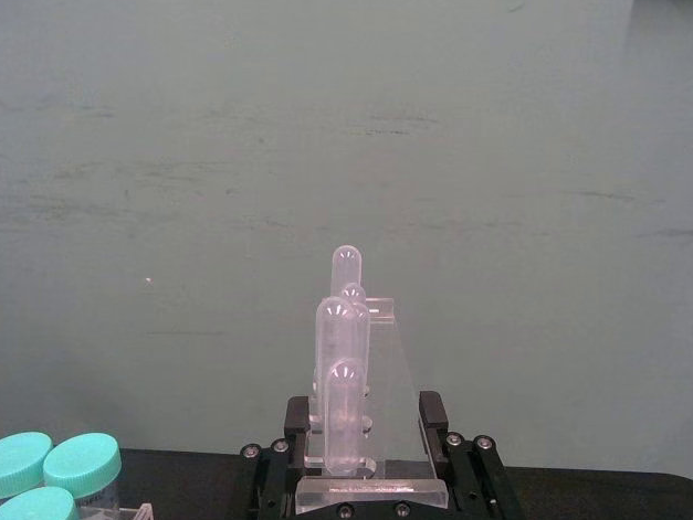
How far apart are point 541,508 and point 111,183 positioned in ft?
2.021

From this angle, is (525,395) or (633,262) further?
(525,395)

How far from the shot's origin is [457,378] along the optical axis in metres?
0.671

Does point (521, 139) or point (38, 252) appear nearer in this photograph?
point (521, 139)

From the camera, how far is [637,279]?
1.986 feet

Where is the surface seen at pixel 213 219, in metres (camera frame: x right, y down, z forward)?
(-0.183, -0.056, 0.600)

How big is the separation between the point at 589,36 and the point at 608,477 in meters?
0.483

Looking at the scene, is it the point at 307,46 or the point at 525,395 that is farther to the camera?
the point at 525,395

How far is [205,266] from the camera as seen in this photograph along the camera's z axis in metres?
0.624

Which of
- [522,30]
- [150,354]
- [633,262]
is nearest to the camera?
[522,30]

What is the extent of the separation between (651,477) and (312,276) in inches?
17.02

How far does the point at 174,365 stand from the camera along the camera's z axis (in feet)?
2.236

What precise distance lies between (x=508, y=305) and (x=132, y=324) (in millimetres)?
561

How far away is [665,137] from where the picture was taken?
549 mm

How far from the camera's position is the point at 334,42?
52.2 cm

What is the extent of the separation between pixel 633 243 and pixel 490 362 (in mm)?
259

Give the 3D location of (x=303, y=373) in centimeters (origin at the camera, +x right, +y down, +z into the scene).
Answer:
(-6.7, 17.8, 68.0)

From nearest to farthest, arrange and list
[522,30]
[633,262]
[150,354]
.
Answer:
[522,30] < [633,262] < [150,354]

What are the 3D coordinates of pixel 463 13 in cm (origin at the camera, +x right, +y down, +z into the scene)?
(13.9, -29.2, 51.2)

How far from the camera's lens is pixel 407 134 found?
0.550 meters

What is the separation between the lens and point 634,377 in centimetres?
65.9

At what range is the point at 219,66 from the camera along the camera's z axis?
0.534 m

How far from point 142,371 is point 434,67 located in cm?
61.8
